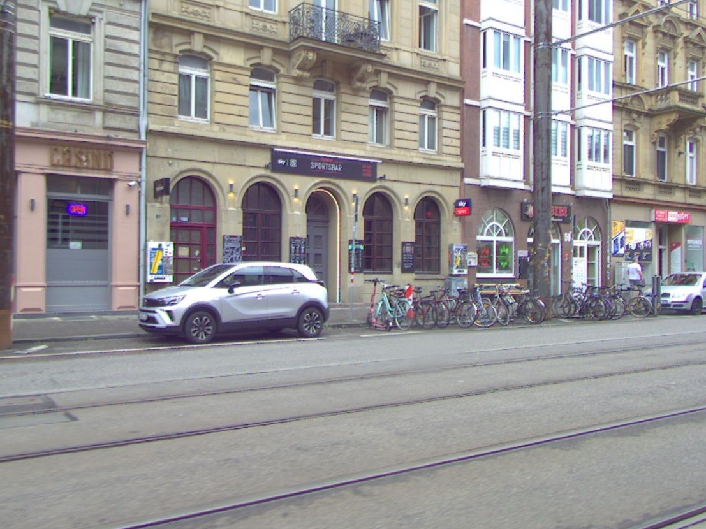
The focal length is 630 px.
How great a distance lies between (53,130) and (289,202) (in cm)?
702

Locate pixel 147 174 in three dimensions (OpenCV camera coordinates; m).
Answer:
(-5.43, -2.30, 15.96)

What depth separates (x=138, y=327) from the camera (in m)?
12.0

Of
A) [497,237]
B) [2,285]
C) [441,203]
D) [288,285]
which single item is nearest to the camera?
[2,285]

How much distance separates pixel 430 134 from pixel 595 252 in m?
10.3

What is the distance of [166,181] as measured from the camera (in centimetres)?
1660

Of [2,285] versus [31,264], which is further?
[31,264]

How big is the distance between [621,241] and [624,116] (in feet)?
17.7

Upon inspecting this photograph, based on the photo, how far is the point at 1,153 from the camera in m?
10.3

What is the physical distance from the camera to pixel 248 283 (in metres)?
12.6

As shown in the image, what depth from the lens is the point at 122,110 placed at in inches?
610

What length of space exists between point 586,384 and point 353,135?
1420 cm

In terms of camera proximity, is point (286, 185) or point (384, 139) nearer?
point (286, 185)

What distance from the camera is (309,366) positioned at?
7.88 metres

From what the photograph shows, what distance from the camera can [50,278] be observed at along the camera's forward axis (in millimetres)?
14642

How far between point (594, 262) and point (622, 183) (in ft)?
12.2

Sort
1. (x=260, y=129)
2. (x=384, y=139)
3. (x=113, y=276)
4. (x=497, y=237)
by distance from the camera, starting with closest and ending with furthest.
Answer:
(x=113, y=276)
(x=260, y=129)
(x=384, y=139)
(x=497, y=237)

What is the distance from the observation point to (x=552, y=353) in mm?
9239

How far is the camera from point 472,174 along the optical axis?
929 inches

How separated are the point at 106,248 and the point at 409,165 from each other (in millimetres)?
10650

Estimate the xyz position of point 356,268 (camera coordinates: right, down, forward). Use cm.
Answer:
(4, 11, 2026)

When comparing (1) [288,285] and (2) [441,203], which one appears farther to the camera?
(2) [441,203]

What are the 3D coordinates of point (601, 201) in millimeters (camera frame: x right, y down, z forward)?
(10397, -2566, 28426)
